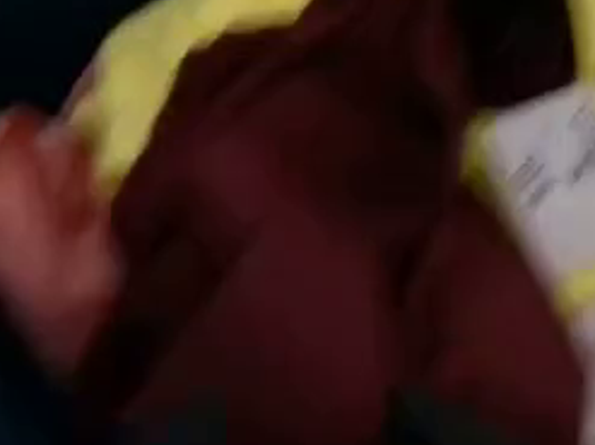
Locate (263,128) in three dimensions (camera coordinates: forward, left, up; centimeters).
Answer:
(21.5, 1.0, 2.5)

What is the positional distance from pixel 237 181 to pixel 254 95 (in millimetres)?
29

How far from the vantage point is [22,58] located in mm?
333

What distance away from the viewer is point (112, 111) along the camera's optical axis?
250 millimetres

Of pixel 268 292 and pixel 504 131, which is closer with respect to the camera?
pixel 268 292

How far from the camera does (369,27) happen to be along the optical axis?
234 mm

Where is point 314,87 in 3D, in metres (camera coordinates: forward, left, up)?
(0.224, -0.004, 0.037)

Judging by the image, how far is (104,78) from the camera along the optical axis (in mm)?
260

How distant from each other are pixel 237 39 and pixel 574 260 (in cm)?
11.3

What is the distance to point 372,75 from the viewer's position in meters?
0.230

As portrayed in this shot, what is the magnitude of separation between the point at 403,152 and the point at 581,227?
5.3 centimetres

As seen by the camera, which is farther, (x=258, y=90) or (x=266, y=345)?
(x=258, y=90)

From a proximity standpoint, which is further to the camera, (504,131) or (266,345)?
(504,131)

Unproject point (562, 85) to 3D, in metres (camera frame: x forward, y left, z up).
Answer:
(0.237, -0.076, 0.039)

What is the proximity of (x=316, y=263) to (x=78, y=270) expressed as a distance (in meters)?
0.077

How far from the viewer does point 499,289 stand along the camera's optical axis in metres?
0.201

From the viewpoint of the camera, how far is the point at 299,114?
220mm

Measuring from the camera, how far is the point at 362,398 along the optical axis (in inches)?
7.24

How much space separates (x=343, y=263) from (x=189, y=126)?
5.9 cm

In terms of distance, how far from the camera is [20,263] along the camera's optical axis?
8.80 inches

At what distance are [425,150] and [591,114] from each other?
50 mm
